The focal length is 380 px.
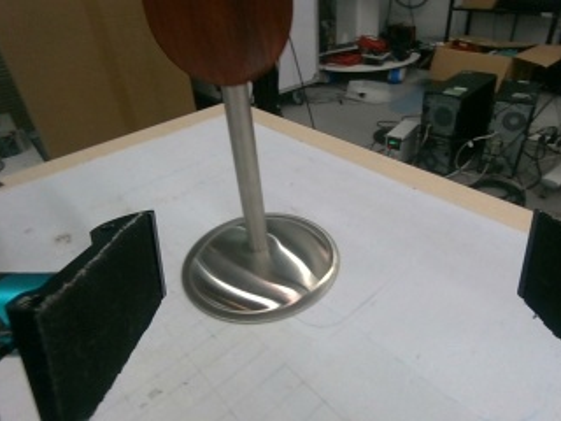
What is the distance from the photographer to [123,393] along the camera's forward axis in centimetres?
26.8

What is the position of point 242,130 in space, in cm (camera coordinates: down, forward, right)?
(-5.9, 28.3, -2.7)

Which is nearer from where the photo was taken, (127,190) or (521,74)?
(127,190)

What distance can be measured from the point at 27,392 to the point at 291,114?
2329 mm

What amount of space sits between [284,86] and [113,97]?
3.778 feet

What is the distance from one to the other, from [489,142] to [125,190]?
1554mm

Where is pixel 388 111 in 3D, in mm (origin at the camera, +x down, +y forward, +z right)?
(-632, 2395, 689)

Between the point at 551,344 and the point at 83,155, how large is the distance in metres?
0.67

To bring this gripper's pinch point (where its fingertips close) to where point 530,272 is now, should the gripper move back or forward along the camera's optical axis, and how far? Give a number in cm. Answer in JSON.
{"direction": "back", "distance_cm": 2.8}

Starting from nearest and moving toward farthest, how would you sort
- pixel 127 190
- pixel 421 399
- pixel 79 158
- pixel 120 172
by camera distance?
pixel 421 399, pixel 127 190, pixel 120 172, pixel 79 158

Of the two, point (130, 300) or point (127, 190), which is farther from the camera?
point (127, 190)

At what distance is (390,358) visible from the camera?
26.8 centimetres

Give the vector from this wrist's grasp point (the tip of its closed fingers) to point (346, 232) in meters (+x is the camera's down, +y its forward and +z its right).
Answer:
(0.016, 0.278, 0.053)

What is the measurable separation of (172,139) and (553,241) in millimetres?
606

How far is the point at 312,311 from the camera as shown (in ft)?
1.01

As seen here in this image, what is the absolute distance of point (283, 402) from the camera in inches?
9.83

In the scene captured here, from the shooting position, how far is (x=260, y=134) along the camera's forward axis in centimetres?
61.4

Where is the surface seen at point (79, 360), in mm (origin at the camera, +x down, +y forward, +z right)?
(24, 62, -32)

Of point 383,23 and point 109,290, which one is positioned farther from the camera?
point 383,23

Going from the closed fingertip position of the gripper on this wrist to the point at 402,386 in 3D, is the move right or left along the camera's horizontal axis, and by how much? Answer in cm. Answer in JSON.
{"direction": "right", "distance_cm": 6.7}

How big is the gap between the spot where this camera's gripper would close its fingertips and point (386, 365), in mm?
193

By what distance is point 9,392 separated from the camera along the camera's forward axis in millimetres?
278

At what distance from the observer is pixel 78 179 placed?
536 mm

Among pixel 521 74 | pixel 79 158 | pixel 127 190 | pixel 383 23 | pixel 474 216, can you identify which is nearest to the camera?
pixel 474 216

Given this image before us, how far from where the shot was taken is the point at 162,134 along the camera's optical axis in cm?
69.9

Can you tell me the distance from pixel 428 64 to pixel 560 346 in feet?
10.52

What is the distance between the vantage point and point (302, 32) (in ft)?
8.26
